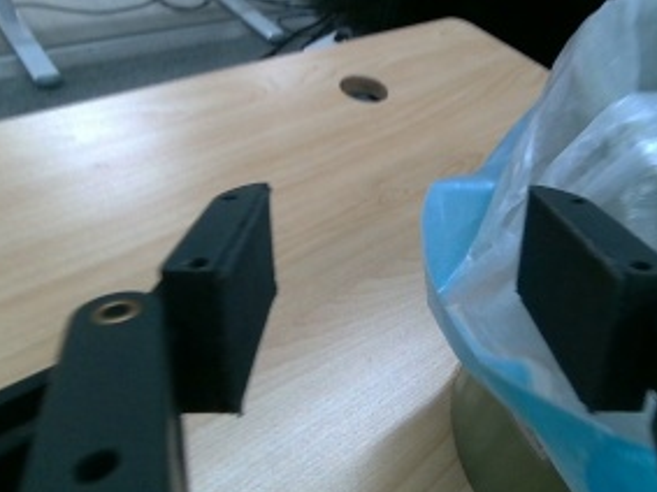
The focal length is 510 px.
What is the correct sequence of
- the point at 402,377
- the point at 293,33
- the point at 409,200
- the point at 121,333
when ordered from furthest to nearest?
the point at 293,33 > the point at 409,200 > the point at 402,377 > the point at 121,333

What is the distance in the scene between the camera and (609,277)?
74 mm

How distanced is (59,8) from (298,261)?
1864 mm

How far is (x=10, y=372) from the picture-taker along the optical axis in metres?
0.263

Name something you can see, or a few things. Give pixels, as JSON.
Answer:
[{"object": "blue hem", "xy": [481, 344]}]

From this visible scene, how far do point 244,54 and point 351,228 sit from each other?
1553mm

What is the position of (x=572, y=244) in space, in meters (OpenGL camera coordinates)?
(0.043, 0.000, -0.085)

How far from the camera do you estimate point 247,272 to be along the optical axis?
9.3cm

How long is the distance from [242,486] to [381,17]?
164.6 cm

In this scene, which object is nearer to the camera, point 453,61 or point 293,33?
point 453,61

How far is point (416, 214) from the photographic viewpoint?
380 millimetres

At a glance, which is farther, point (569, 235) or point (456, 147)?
point (456, 147)

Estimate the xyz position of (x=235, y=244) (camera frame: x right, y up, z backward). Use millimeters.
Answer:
(-16, 0, -88)

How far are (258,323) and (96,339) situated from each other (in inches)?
1.36

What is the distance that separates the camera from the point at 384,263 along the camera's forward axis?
34.4cm

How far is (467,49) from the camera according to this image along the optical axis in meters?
0.595

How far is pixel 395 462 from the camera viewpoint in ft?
0.832

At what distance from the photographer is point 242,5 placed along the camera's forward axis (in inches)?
75.75
